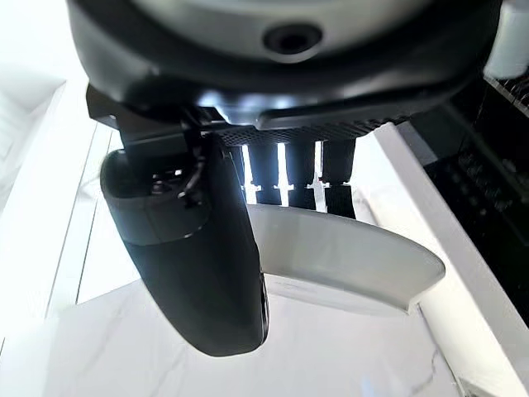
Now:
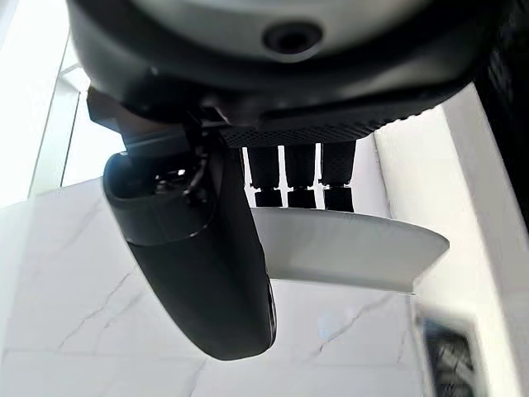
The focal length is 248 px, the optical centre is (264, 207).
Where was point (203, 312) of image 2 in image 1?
on the gripper
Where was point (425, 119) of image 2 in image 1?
[429, 236]
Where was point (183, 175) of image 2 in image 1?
on the gripper
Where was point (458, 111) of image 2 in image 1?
[455, 232]
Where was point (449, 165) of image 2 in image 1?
[461, 279]
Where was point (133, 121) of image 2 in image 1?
on the gripper
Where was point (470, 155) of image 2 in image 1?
[476, 269]
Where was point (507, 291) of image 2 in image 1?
out of view
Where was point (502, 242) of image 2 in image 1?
[523, 346]
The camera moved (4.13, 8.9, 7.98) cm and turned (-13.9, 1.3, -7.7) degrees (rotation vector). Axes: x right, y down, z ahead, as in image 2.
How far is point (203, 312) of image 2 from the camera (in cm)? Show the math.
In image 1: it moves with the camera, so can't triangulate
Depth by eye: about 6.8 cm
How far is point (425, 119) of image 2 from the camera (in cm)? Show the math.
In image 1: (429, 236)
Lens distortion: small
Corrected for the turn = (429, 236) rotated by (13.9, -1.3, 7.7) degrees = (418, 197)
Disparity in y = 197 - 119 = 78 px
Pixels from centre = 197 - 207 = -10 px
Depth = (focal length * move down - pixels from centre * move ahead) / disparity = (248 * 8.9 - (-10) * 7.98) / 78 = (2207.2 - (-79.8)) / 78 = 2287 / 78 = 29.3 cm
